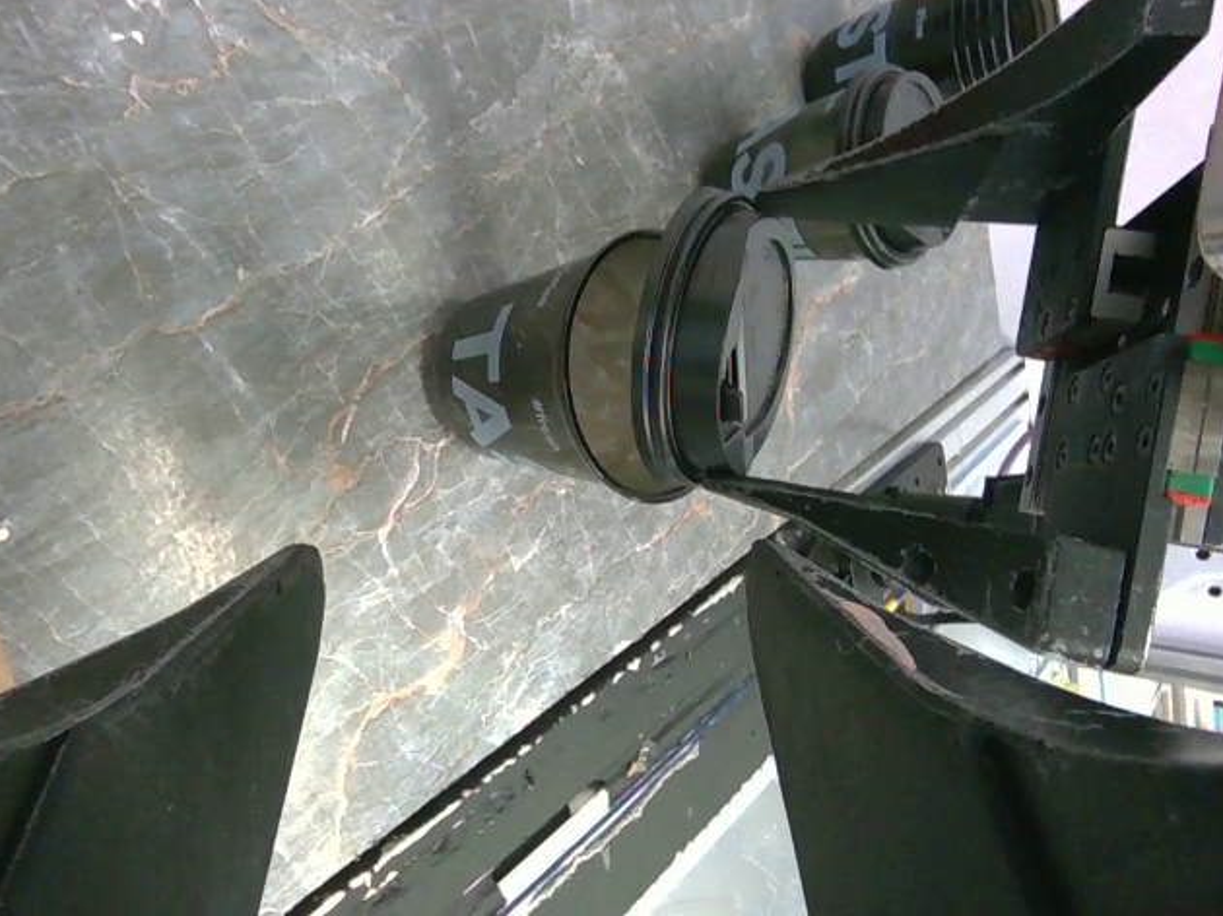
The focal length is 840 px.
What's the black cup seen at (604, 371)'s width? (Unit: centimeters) 7.7 cm or so.
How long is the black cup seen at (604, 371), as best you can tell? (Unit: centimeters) My estimate is 12.0 cm.
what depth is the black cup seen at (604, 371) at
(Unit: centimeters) Close to 23.8 cm.
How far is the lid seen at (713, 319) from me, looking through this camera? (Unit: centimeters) That's 21.9 cm.
